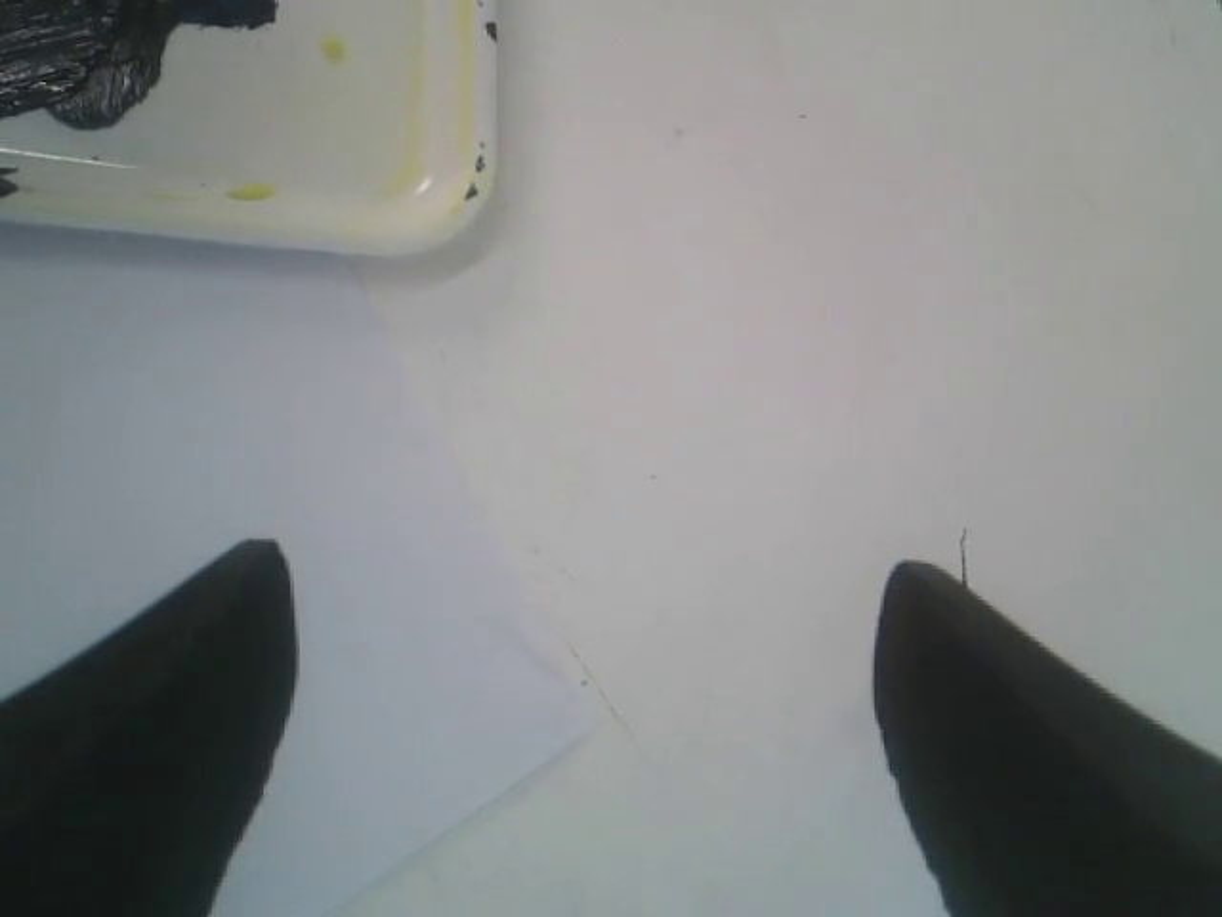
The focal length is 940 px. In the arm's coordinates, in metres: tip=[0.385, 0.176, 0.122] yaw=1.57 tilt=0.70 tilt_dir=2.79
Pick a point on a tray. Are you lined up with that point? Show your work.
Tray: pixel (333, 128)
Spot straight below the gripper: (451, 686)
Gap right in the image ≈ -0.043 m
Gap up in the image ≈ 0.152 m
Image right, in the arm's axes = (cos(yaw), sin(yaw)) = (cos(1.57), sin(1.57)) = (0.001, 1.000)
Image up, in the arm's axes = (-sin(yaw), cos(yaw)) = (-1.000, 0.001)
Move = gap right * image right + gap up * image up = -0.043 * (0.001, 1.000) + 0.152 * (-1.000, 0.001) = (-0.152, -0.043) m
Target = tip + move = (0.385, 0.176) + (-0.152, -0.043) = (0.233, 0.133) m
Distance to move = sqrt((-0.152)^2 + (-0.043)^2) = 0.158 m
Lined up (within 0.02 m)? 0.158 >= 0.02, so no
